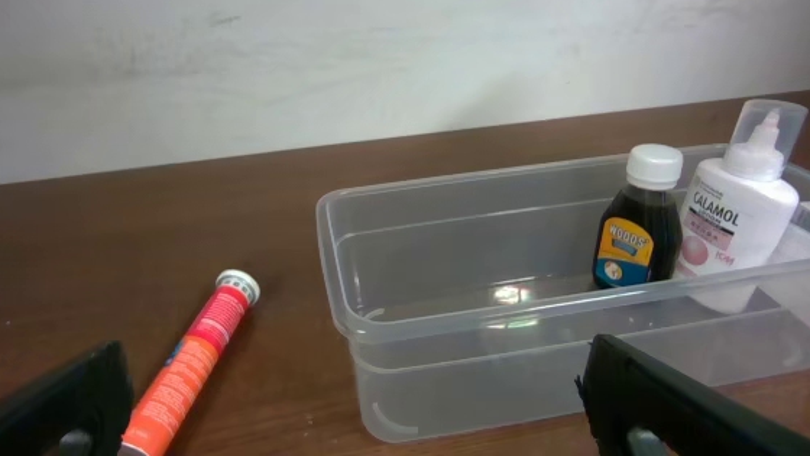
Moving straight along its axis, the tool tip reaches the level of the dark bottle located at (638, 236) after 20.3 cm.
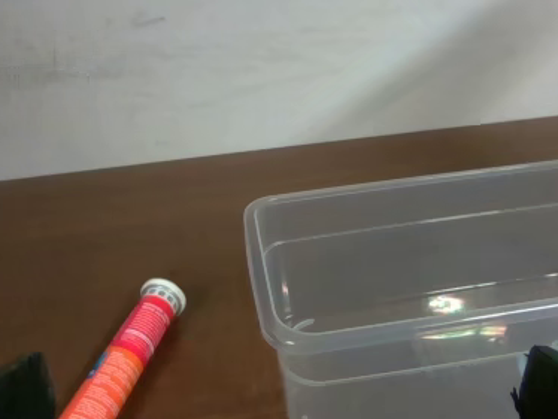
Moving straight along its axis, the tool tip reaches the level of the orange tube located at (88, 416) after 11.5 cm.
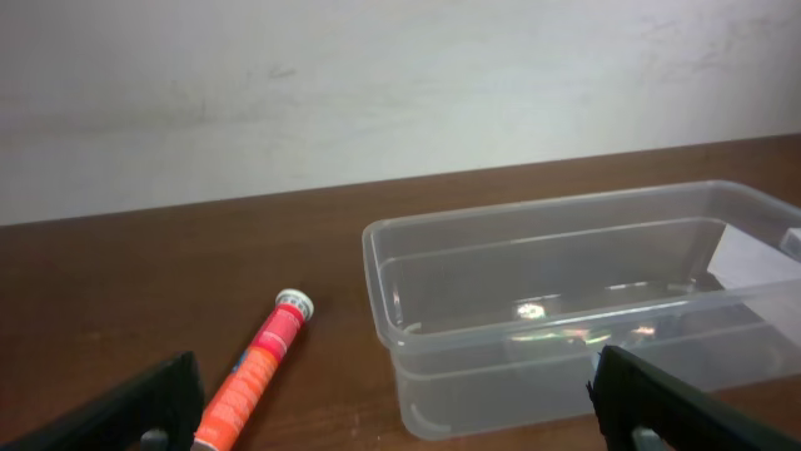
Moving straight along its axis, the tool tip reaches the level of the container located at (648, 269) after 24.8 cm.
